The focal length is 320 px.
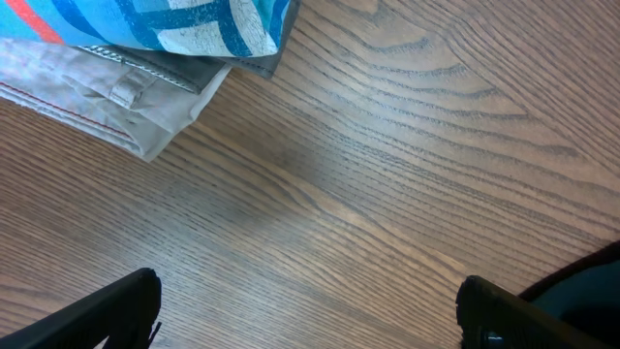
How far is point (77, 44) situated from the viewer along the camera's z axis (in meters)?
0.128

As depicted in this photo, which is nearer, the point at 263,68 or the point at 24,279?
the point at 263,68

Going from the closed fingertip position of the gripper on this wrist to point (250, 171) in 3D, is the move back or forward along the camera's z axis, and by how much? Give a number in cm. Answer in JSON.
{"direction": "forward", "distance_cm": 11.9}

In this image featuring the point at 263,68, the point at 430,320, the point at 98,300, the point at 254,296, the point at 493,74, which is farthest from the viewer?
the point at 430,320

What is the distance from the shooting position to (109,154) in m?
0.202

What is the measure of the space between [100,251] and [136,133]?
0.106 m

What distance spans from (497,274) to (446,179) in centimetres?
9.9

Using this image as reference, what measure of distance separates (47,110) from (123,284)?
16.9cm

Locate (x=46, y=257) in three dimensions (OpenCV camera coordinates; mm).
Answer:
(-183, 57, 216)

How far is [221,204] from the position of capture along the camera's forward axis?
0.218 metres

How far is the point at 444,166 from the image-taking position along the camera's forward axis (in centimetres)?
22.7

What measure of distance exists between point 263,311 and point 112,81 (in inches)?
7.33

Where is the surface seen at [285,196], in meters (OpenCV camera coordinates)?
(-0.018, 0.014, 0.221)

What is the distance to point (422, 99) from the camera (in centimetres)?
21.3

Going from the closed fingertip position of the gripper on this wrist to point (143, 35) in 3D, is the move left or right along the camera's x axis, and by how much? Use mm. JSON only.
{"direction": "left", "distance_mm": 62}

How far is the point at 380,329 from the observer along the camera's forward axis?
25.8 centimetres

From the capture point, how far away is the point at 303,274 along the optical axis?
238 millimetres

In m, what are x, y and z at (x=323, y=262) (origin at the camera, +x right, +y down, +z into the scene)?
(0.009, 0.065, 0.237)

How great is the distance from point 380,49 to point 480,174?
0.117m

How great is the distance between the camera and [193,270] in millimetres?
229

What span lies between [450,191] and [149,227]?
21.7 centimetres

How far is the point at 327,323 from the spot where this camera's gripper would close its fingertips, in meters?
0.178

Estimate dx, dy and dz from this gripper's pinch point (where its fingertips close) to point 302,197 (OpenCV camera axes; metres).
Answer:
(-0.005, -0.019, 0.127)

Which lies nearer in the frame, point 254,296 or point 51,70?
point 51,70

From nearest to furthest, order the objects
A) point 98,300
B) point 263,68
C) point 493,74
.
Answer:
1. point 98,300
2. point 263,68
3. point 493,74

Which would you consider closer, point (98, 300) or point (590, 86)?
point (98, 300)

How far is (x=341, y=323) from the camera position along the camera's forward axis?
0.253 meters
